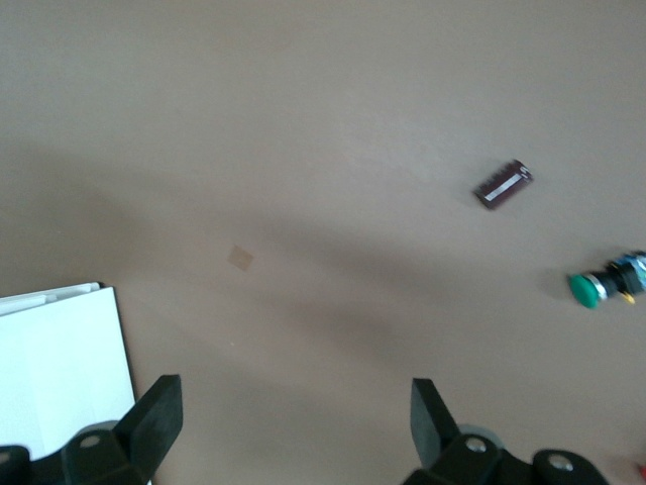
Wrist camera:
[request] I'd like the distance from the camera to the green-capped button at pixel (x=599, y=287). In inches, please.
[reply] Roughly 15.6 inches from the viewpoint.
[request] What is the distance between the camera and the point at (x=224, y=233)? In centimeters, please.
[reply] Depth: 50.0 centimeters.
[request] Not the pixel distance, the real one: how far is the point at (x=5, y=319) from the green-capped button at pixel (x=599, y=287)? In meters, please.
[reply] It's about 0.600 meters.
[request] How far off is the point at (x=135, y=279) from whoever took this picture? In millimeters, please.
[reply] Somewhere near 533 millimeters.
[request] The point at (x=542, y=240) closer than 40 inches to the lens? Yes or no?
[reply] Yes.
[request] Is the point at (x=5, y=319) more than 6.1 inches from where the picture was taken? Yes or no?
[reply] Yes.
